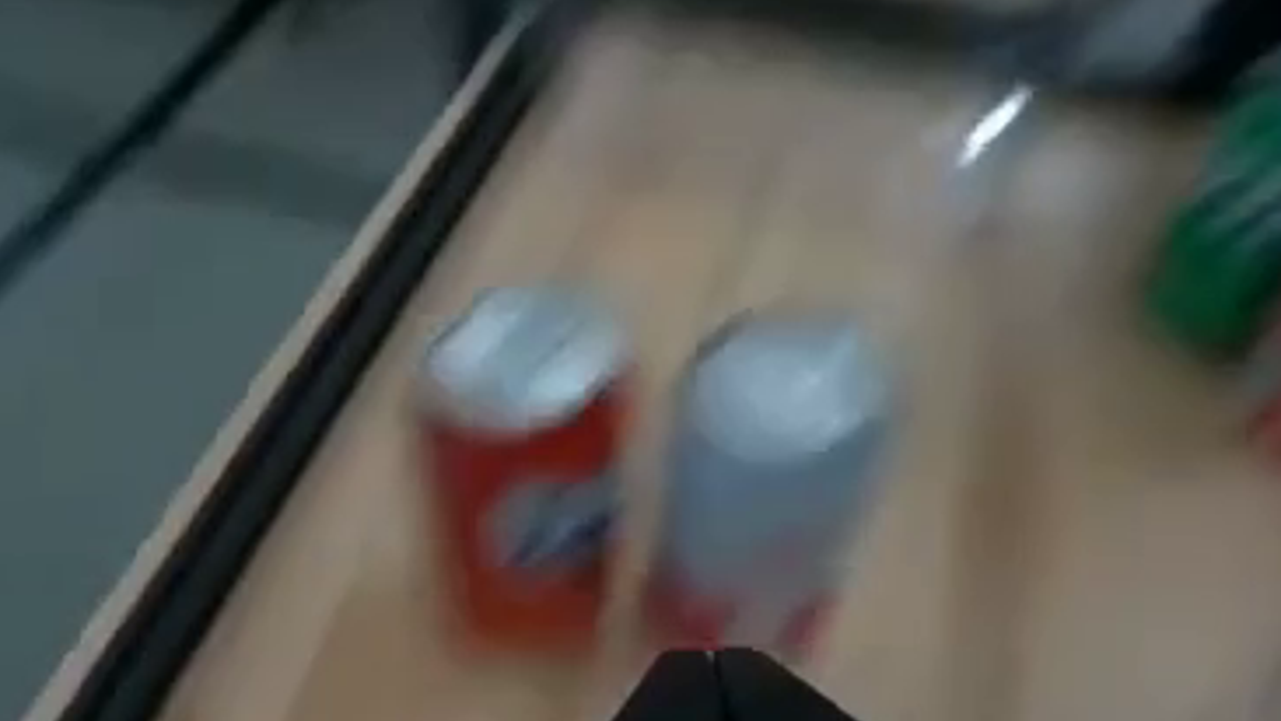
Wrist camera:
Would it be false to say the silver-and-red can at column 782, row 428 is to the right of the red soda can at column 526, row 369 from the camera's view?

no

If this photo were rotated 180 degrees, would the silver-and-red can at column 782, row 428 end up to the right or left of the red soda can at column 526, row 369?

left

